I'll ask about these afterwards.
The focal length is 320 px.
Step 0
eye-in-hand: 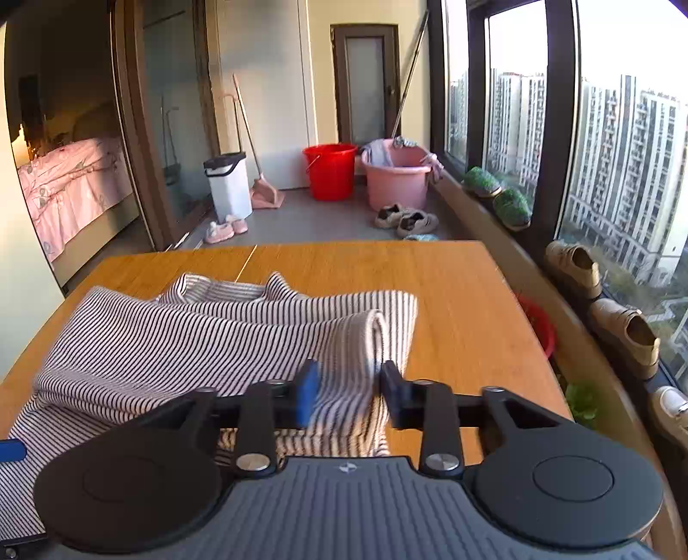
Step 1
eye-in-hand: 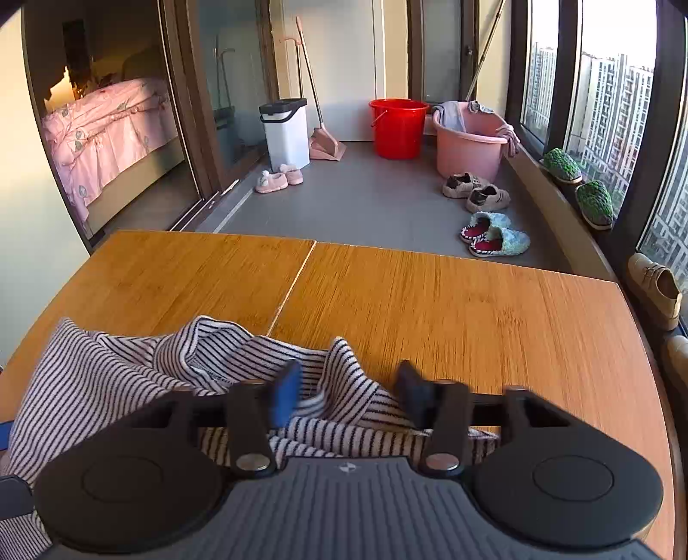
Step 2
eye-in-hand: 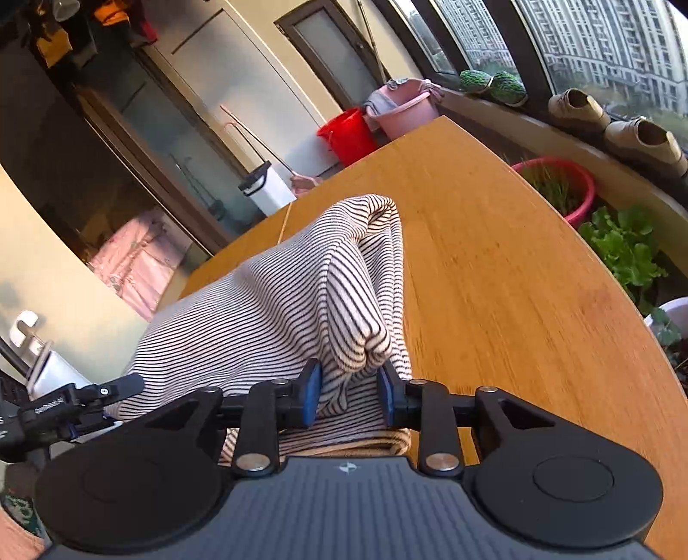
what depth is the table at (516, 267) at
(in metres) 0.17 m from the camera.
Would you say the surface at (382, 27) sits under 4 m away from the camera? yes
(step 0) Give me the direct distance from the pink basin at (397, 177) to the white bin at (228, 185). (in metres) Around 0.91 m, point to point.
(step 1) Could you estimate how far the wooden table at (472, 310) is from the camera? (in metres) It's 0.20 m away.
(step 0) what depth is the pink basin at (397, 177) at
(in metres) Looks like 1.56 m.
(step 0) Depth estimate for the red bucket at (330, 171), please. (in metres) Looks like 1.83 m.
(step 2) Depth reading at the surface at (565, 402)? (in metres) Approximately 0.11 m.
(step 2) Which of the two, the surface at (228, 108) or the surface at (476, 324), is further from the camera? The surface at (228, 108) is deeper.
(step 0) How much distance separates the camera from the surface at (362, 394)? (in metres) 0.13 m, roughly.
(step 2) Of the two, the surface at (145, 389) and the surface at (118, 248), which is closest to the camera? Should be the surface at (145, 389).
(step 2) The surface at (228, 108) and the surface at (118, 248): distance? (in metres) Looks like 1.23 m.
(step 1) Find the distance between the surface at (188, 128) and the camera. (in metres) Depth: 1.14 m.
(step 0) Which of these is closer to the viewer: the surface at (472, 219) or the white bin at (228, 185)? Pretty sure it's the surface at (472, 219).
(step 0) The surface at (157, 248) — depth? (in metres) The depth is 1.41 m.
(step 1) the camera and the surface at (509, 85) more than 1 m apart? yes
